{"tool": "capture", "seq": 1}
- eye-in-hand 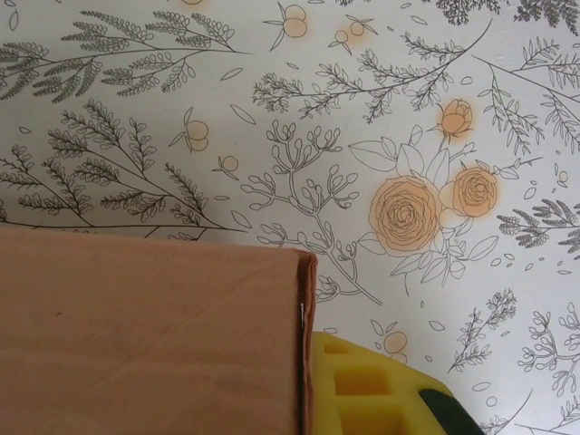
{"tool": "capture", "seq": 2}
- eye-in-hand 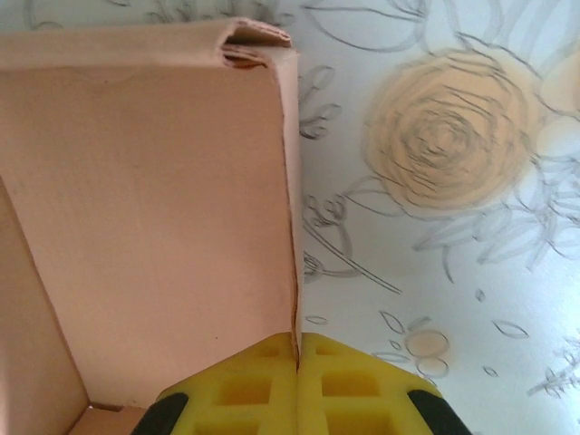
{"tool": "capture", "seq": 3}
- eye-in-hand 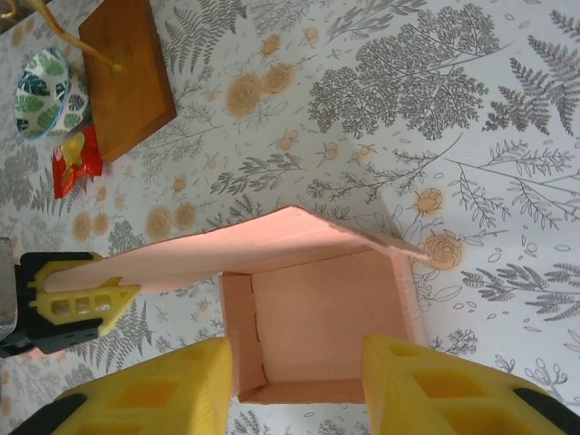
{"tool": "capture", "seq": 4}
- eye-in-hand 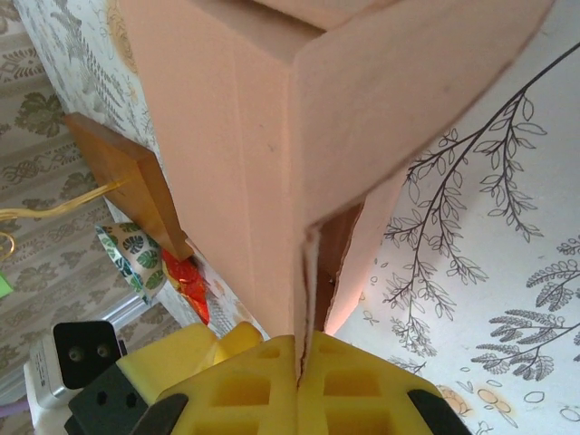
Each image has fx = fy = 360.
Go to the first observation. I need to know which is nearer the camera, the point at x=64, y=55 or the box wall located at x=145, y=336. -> The box wall located at x=145, y=336 is the nearer one.
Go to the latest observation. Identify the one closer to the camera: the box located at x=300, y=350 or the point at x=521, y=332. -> The box located at x=300, y=350 sits closer.
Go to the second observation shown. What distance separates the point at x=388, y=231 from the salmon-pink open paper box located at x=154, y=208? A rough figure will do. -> About 7 cm, straight-line.
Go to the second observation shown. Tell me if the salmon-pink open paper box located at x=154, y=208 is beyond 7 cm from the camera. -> Yep.
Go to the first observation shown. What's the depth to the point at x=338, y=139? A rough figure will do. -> Maybe 17 cm.
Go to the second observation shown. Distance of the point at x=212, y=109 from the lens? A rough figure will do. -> Looks like 9 cm.
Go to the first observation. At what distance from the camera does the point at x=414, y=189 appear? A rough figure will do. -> Around 18 cm.
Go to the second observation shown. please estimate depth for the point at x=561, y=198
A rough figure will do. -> 9 cm from the camera.
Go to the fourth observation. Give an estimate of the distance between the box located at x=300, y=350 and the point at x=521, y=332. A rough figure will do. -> Approximately 9 cm.
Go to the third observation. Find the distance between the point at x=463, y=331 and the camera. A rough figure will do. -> Depth: 25 cm.
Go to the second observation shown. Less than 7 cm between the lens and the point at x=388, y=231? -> Nope.
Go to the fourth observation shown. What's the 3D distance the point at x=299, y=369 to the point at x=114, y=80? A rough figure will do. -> It comes to 30 cm.
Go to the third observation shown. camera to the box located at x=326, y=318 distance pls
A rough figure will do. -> 30 cm or so.
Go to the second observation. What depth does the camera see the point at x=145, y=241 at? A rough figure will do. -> Somewhere near 11 cm.
